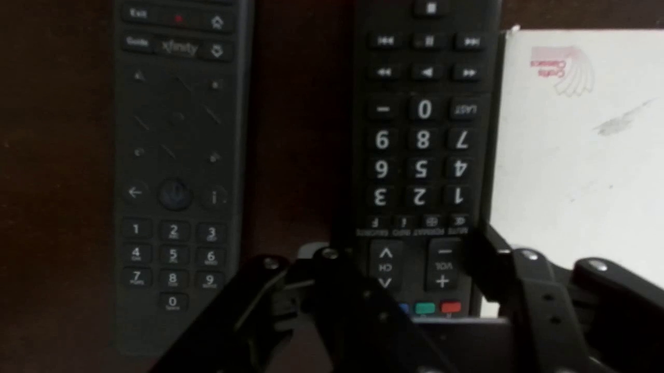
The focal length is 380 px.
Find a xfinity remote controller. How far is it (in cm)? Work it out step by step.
Position in the image: (179, 155)
Edges: (114, 178), (243, 178)
Span in pixels = 243 - 114 = 129 px
True span ~ 4.4 cm
Depth = focal length * true span / span in pixels = 380 * 4.4 / 129 = 13.0 cm
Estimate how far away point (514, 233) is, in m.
0.167
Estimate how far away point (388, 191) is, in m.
0.140
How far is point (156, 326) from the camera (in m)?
0.146
